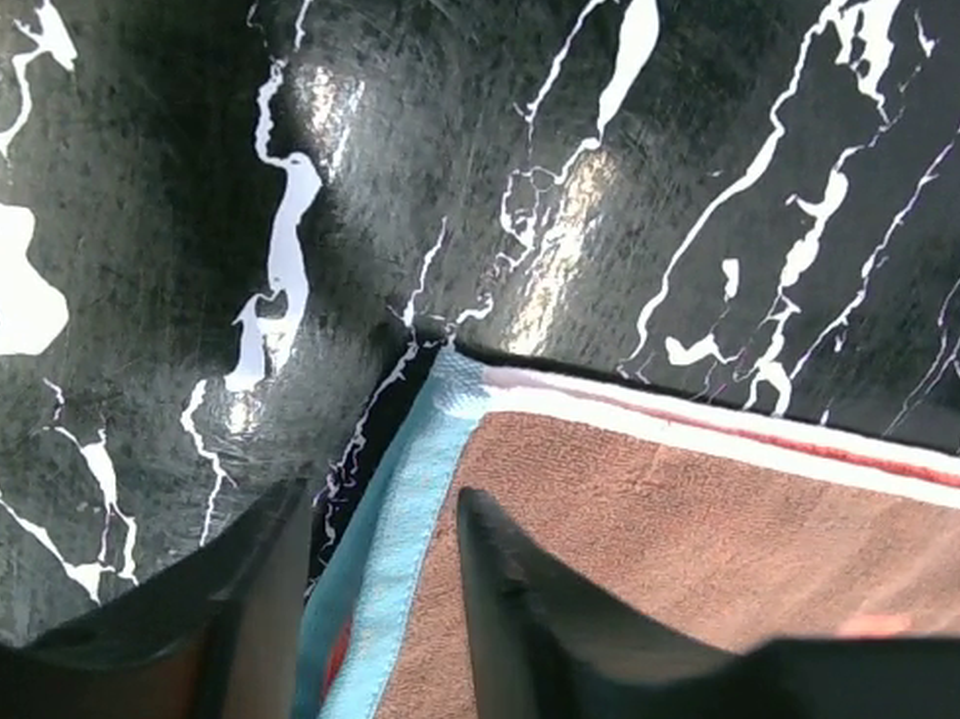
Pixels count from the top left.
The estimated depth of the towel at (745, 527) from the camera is 23.0 centimetres.
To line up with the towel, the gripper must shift right.
